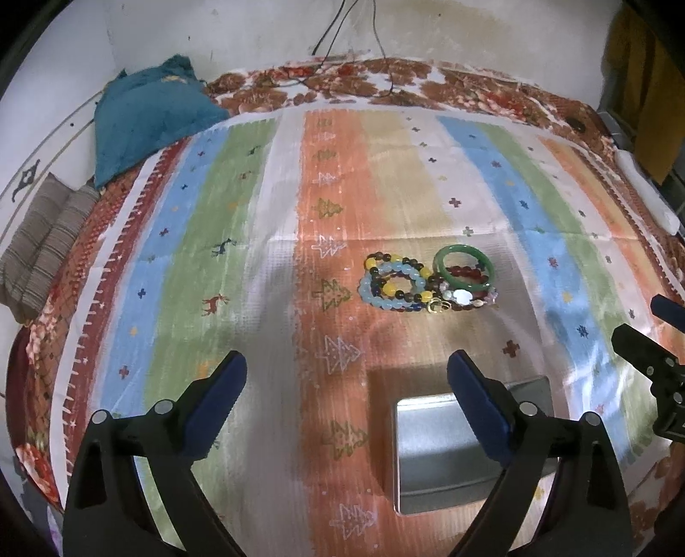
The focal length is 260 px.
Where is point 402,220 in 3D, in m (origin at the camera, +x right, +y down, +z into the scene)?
(0.074, -0.084, 0.341)

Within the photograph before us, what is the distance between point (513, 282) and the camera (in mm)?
287

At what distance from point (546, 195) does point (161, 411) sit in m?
0.590

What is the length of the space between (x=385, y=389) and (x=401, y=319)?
0.075m

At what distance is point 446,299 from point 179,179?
51.2 cm

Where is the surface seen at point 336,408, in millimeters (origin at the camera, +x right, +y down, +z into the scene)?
(-9, 113, 216)

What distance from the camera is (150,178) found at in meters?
0.423

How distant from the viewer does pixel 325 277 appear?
0.293 meters

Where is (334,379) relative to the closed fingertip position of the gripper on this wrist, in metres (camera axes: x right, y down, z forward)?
(-0.012, 0.054, 0.100)

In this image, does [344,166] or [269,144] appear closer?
[344,166]

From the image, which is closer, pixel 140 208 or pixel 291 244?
pixel 291 244

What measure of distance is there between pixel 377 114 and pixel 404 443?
61.1 centimetres

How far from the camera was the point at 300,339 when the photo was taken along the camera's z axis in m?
0.251

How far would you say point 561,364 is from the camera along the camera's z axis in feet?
0.726

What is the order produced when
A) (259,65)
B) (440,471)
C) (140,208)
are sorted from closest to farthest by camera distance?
(440,471), (140,208), (259,65)

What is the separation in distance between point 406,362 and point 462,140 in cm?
47.8

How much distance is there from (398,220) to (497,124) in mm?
531

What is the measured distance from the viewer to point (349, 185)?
37.6 cm

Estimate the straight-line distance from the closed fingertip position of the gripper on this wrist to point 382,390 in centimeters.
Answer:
12.2

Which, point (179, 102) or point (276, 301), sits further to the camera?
point (179, 102)

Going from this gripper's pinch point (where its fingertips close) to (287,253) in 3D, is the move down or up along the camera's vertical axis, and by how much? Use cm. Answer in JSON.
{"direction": "up", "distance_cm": 7.0}

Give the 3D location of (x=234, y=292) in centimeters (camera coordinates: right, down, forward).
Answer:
(-12.9, 1.1, 28.2)

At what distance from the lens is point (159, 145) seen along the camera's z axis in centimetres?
46.4

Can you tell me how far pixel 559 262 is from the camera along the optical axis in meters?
0.303

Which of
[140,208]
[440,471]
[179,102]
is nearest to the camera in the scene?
[440,471]

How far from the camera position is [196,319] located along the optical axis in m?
0.265

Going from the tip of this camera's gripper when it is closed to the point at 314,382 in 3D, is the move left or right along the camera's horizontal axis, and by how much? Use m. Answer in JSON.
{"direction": "left", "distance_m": 0.030}
